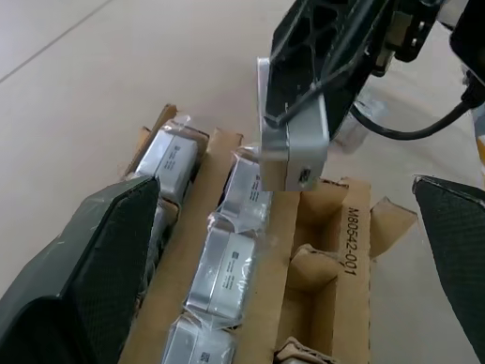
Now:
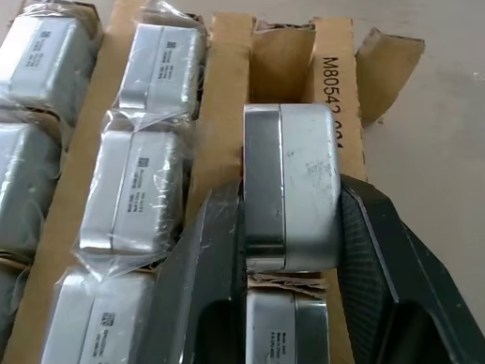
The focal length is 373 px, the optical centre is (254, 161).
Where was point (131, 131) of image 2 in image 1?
[229, 231]
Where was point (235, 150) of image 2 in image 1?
[286, 259]
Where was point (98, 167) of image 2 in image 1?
[205, 251]
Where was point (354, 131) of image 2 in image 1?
[364, 265]
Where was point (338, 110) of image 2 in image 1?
[355, 247]
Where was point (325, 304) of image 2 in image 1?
out of view
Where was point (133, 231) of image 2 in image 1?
[224, 301]
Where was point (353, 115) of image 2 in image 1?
[365, 254]
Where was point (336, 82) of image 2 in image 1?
[356, 227]
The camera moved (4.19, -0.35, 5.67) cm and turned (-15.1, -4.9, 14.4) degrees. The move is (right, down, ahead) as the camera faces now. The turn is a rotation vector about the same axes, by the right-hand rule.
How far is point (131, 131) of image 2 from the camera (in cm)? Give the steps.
Same point in image 1: (229, 231)
Lens distortion: small
Without the rotation = (229, 231) rotated by (15.1, 4.9, -14.4) degrees = (267, 133)
Parallax in x = 267 − 131 = 136 px
Pixels from centre = 267 − 254 = 13 px
Depth = (focal length × move right − pixels from centre × move ahead) ÷ parallax = (373 × 4.19 − 13 × 5.67) ÷ 136 = (1562.87 − 73.71) ÷ 136 = 1489.16 ÷ 136 = 10.9 cm
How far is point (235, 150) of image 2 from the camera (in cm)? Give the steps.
Same point in image 1: (286, 259)
Lens distortion: small
Without the rotation = (286, 259) rotated by (15.1, 4.9, -14.4) degrees = (328, 145)
Parallax in x = 328 − 235 = 93 px
Pixels from centre = 328 − 254 = 74 px
Depth = (focal length × move right − pixels from centre × move ahead) ÷ parallax = (373 × 4.19 − 74 × 5.67) ÷ 93 = (1562.87 − 419.58) ÷ 93 = 1143.29 ÷ 93 = 12.3 cm
